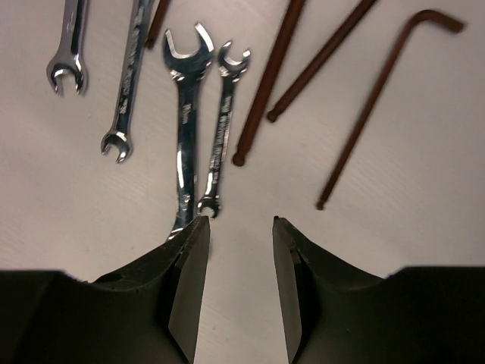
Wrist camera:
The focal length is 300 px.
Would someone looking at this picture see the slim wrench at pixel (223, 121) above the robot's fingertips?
Yes.
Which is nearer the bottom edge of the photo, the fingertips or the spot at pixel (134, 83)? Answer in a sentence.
The fingertips are closer to the bottom edge than the spot at pixel (134, 83).
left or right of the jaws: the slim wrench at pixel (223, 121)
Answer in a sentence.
To grasp the slim wrench at pixel (223, 121), the jaws have to slide left.
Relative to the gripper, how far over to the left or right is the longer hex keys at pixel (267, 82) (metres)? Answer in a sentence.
The left/right gap between the gripper fingers and the longer hex keys at pixel (267, 82) measures 0.017 m right.
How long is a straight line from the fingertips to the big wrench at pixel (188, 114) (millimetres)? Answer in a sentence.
From the fingertips, the distance to the big wrench at pixel (188, 114) comes to 89 mm.
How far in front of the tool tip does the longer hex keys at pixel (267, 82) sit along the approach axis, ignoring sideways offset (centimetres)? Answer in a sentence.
To be level with the longer hex keys at pixel (267, 82), the gripper must still advance 9.1 cm.
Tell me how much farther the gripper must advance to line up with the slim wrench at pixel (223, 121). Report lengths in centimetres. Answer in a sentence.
Moving straight along its axis, the tool tip reaches the level of the slim wrench at pixel (223, 121) after 8.0 cm.
